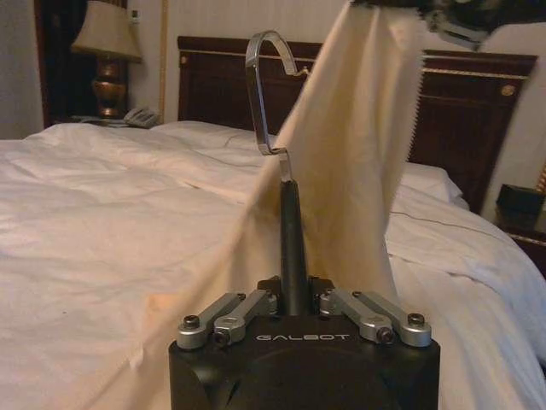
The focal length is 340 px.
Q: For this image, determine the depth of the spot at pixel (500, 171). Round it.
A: Approximately 1.6 m
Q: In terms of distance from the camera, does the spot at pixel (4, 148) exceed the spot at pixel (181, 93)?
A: No
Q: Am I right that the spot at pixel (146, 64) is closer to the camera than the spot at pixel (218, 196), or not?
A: No
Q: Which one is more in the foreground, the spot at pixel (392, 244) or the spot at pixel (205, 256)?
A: The spot at pixel (205, 256)
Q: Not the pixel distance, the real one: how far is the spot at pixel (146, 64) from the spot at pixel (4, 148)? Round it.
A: Approximately 1.5 m
